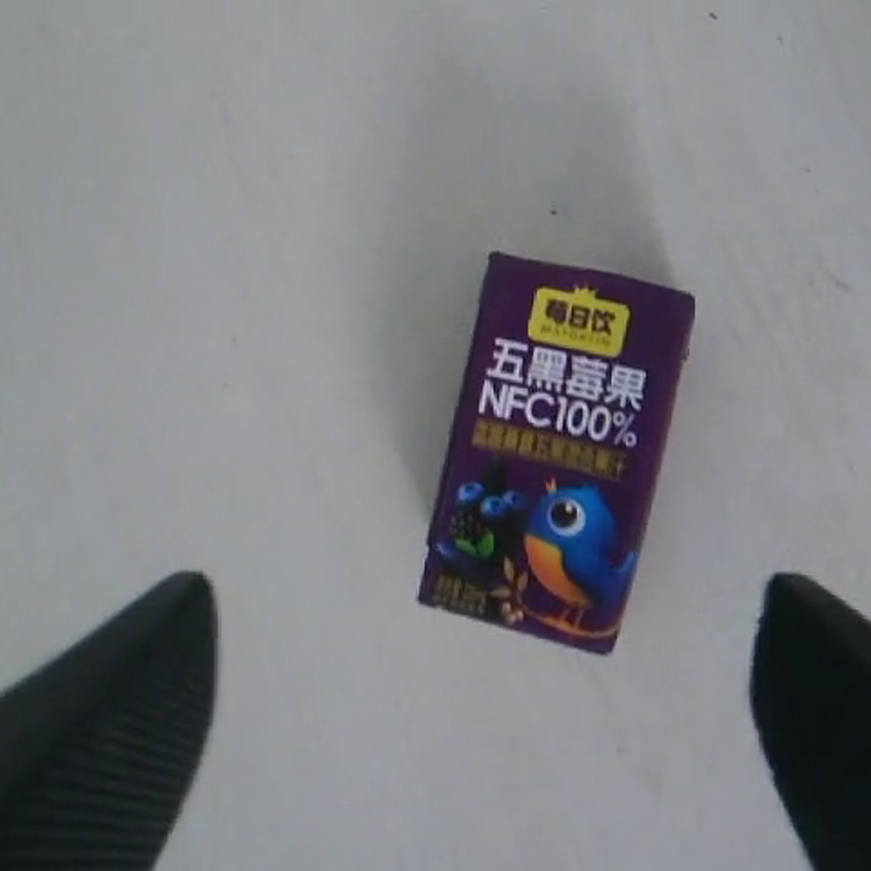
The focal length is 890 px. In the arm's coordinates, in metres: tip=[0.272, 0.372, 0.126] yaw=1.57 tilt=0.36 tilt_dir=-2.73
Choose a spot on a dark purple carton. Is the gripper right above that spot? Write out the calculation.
Dark purple carton: at (577, 349)
Where the gripper would land: (545, 521)
Offset right in the image: about 0.007 m
Offset up in the image: about 0.041 m
Image right, in the arm's axes = (cos(yaw), sin(yaw)) = (cos(1.57), sin(1.57)) = (0.001, 1.000)
Image up, in the arm's axes = (-sin(yaw), cos(yaw)) = (-1.000, 0.001)
Move = offset right * image right + offset up * image up = 0.007 * (0.001, 1.000) + 0.041 * (-1.000, 0.001) = (-0.041, 0.007) m
Goal = tip + move = (0.272, 0.372) + (-0.041, 0.007) = (0.231, 0.379) m
Distance to move = sqrt((-0.041)^2 + 0.007^2) = 0.042 m
Lined up (within 0.02 m)? 0.042 >= 0.02, so no
